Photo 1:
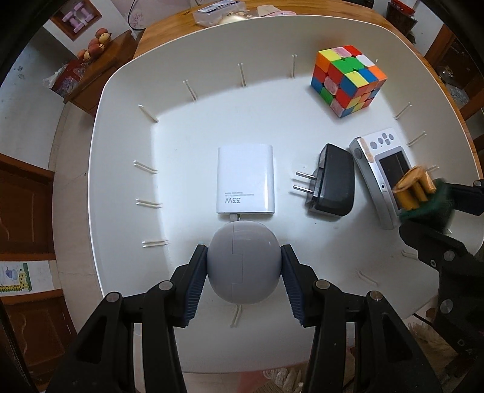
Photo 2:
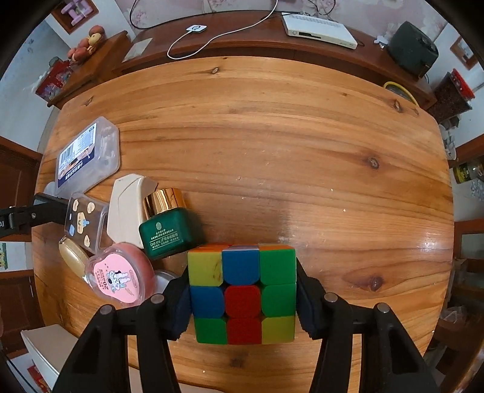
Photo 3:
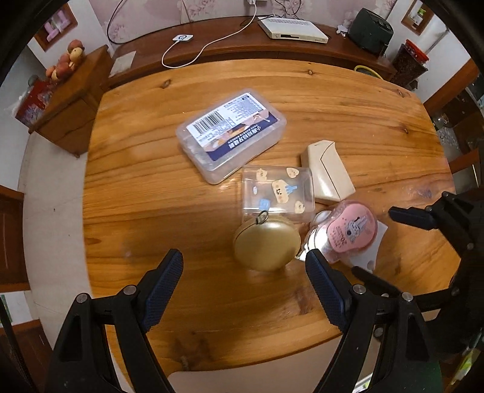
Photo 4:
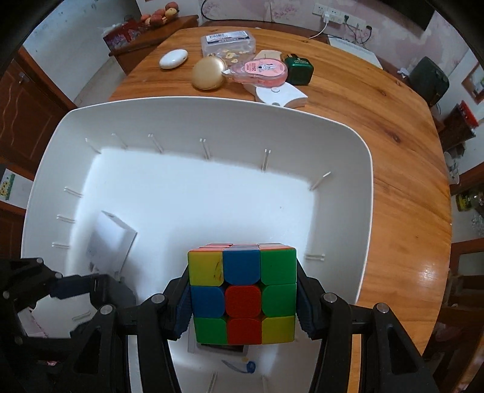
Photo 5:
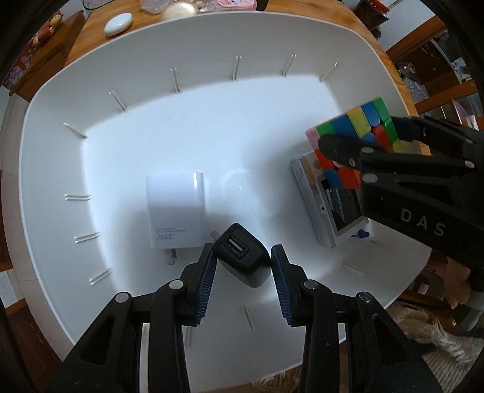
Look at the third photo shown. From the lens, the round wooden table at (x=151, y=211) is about 16.3 centimeters away.
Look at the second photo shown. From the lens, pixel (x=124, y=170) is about 15.1 centimeters away.
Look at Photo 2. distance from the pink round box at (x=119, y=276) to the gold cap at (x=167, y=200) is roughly 6.4 centimeters
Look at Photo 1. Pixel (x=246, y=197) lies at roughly 13.7 centimeters from the camera.
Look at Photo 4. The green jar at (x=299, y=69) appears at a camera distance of 18.3 centimeters.
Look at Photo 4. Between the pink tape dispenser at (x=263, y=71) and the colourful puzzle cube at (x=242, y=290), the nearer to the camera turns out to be the colourful puzzle cube.
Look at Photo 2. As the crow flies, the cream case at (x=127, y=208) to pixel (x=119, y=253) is 3.6 centimeters.
